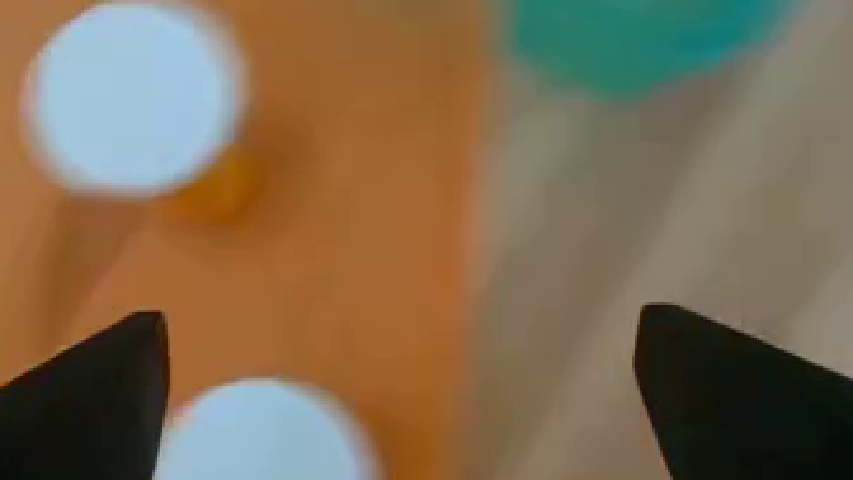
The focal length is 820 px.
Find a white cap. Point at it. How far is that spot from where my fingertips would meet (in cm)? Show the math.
Where the fingertips would meet: at (398, 344), depth: about 11.0 cm
White cap: at (138, 95), depth: about 18.0 cm
Ahead = object depth - fingertip depth = 18.0 - 11.0 = 7.0 cm
Right of the fingertips: about -5.0 cm
Down from the fingertips: about -4.2 cm
Straight-line distance = sqrt(ahead^2 + right^2 + down^2) = sqrt(7.0^2 + (-5.0)^2 + (-4.2)^2) = 9.6 cm
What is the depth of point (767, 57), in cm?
24.5
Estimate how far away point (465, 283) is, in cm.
23.9
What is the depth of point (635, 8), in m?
0.250
